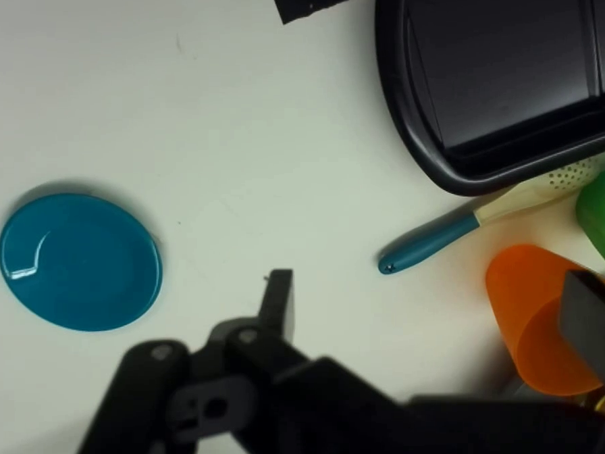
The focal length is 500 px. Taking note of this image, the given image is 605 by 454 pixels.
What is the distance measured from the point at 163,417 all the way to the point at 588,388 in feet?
0.945

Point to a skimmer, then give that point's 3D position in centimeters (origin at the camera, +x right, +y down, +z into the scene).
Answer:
(493, 209), at (12.6, -1.2, 32.0)

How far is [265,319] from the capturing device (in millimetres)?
126

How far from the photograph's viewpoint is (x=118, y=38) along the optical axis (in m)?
0.280

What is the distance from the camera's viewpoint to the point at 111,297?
0.339m

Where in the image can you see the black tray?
(497, 80)

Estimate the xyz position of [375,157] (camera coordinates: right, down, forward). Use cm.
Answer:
(4.7, -4.4, 31.4)

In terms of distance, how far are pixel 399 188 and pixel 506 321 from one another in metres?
0.106

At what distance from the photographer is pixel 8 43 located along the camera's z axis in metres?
0.279

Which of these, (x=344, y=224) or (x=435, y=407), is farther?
(x=344, y=224)

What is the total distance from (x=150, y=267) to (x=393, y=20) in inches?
8.27

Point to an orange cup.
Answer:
(524, 282)

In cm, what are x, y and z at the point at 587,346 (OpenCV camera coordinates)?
(8.1, 3.4, 13.7)

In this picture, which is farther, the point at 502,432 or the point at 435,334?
the point at 435,334

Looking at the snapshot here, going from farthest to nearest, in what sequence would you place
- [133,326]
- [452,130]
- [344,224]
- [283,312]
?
[133,326] > [344,224] > [452,130] > [283,312]

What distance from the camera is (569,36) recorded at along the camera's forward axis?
0.939 feet

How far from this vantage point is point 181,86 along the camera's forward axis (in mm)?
292

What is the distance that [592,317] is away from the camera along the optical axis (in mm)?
135

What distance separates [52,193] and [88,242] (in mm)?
36

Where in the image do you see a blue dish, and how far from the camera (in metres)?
[77, 269], 0.331 metres

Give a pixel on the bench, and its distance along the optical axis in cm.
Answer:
[233, 148], 30.8 cm

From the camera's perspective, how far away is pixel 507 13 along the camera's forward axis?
0.919 feet
